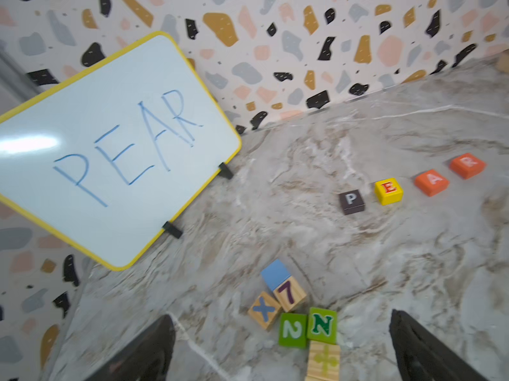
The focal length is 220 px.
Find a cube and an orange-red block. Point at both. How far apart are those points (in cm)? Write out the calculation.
Cube: pixel (389, 192), depth ≈ 30.6 cm
Orange-red block: pixel (467, 165), depth ≈ 31.1 cm
Offset across the image ≈ 11.9 cm
Depth offset = 31.1 − 30.6 = 0.5 cm
Straight-line distance = √(offset across the image² + depth offset²) = √(11.9² + 0.5²) = 11.9 cm
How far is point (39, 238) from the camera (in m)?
0.363
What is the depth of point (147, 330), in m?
0.083
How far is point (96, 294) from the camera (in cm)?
32.9
